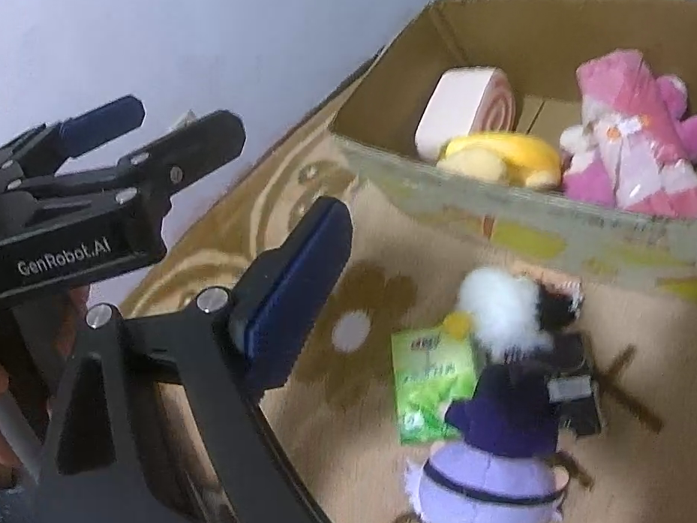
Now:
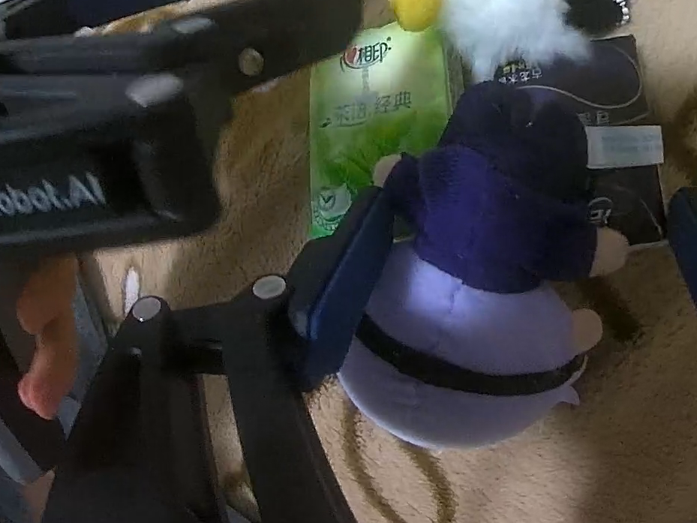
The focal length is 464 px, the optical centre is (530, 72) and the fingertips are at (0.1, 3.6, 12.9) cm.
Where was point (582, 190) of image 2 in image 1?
[551, 411]
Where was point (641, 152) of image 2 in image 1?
[580, 391]
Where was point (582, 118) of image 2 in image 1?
[547, 377]
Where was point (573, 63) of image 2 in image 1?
[545, 350]
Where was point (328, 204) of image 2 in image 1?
[409, 422]
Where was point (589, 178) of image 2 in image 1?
[553, 406]
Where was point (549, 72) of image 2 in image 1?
[533, 354]
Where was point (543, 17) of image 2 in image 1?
[526, 332]
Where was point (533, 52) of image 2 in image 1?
[523, 346]
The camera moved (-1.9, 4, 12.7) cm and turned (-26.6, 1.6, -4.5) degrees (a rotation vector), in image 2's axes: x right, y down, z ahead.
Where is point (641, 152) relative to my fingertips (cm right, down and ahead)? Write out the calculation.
Same point in image 1: (580, 391)
Lens distortion: large, but it has little effect on this depth
Corrected for the turn = (580, 391) rotated by (26.6, -1.6, 4.5) degrees = (546, 138)
Shift in x = 546 - 641 = -95 px
Pixels from centre = 546 - 530 = 16 px
Depth = (focal length * move right - pixels from centre * move ahead) / shift = (464 * (-1.9) - 16 * 12.7) / (-95) = (-881.6 - 203.2) / (-95) = -1084.8 / (-95) = 11.4 cm
Right of the camera = (x - centre x) * depth / focal length = (641 - 530) * 11.4 / 464 = 2.7 cm
Down from the camera = (y - centre y) * depth / focal length = (152 - 72) * 11.4 / 464 = 2.0 cm
Offset = (right, down, depth) - fingertips = (2.7, 2.0, 11.4) - (0.1, 3.6, 12.9) = (2.6, -1.6, -1.5) cm
Would closing now pinch that exact spot? no
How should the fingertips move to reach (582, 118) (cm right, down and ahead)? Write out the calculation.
Same point in image 1: (547, 377)
Lens distortion: large, but it has little effect on this depth
Corrected for the turn = (547, 377) rotated by (26.6, -1.6, 4.5) degrees = (520, 127)
Shift in x = 520 - 582 = -62 px
Pixels from centre = 520 - 530 = -10 px
Depth = (focal length * move right - pixels from centre * move ahead) / shift = (464 * (-1.9) - (-10) * 12.7) / (-62) = (-881.6 - (-127)) / (-62) = -754.6 / (-62) = 12.2 cm
Right of the camera = (x - centre x) * depth / focal length = (582 - 530) * 12.2 / 464 = 1.4 cm
Down from the camera = (y - centre y) * depth / focal length = (118 - 72) * 12.2 / 464 = 1.2 cm
Offset = (right, down, depth) - fingertips = (1.4, 1.2, 12.2) - (0.1, 3.6, 12.9) = (1.3, -2.4, -0.7) cm
Would closing now pinch that exact spot? no
